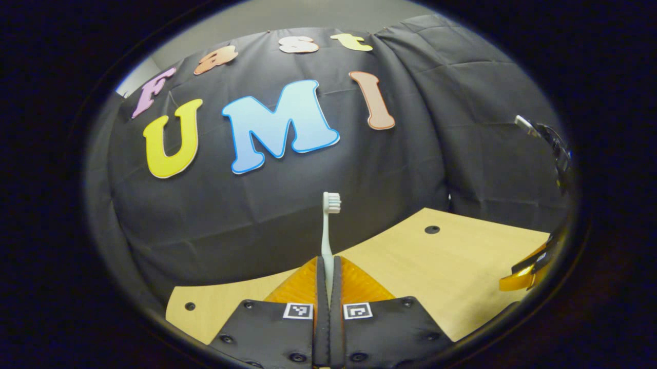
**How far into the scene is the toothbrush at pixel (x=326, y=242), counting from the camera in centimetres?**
13.9 cm

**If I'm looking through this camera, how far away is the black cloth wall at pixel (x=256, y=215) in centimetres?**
51.8 cm

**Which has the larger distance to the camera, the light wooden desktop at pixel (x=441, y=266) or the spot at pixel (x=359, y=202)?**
the spot at pixel (x=359, y=202)

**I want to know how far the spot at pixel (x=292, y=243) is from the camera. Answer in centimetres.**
56.2 cm

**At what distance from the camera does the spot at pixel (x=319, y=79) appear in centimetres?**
55.3 cm

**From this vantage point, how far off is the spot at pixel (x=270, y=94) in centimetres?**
50.5 cm

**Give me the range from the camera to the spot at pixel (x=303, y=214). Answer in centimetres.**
57.5 cm

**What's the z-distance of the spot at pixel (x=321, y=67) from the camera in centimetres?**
54.1 cm

